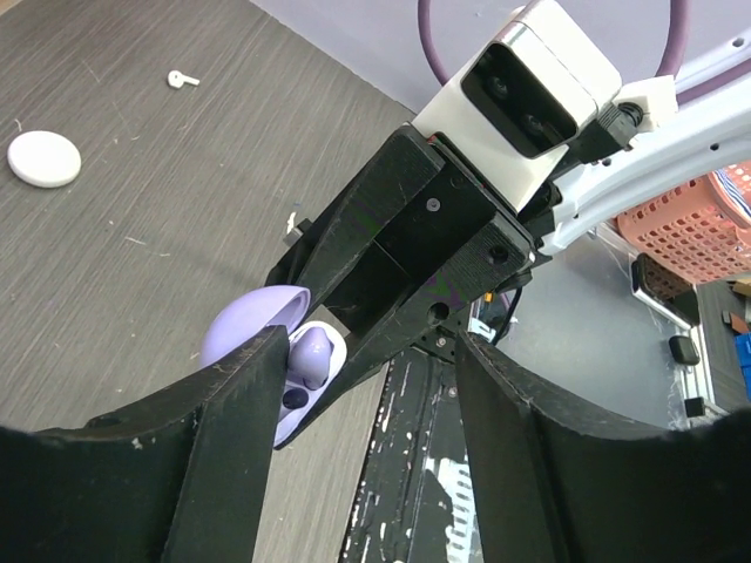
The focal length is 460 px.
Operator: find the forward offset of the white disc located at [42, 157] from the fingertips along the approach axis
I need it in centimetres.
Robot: That'd be 23.2 cm.
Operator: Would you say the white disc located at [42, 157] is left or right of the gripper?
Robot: The answer is left.
